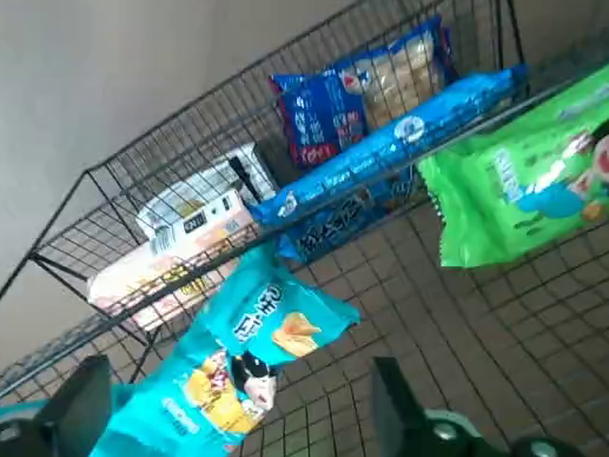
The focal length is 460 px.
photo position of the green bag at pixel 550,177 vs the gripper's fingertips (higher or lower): higher
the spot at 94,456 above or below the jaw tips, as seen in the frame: below
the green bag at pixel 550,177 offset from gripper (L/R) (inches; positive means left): -4
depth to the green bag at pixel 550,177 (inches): 6
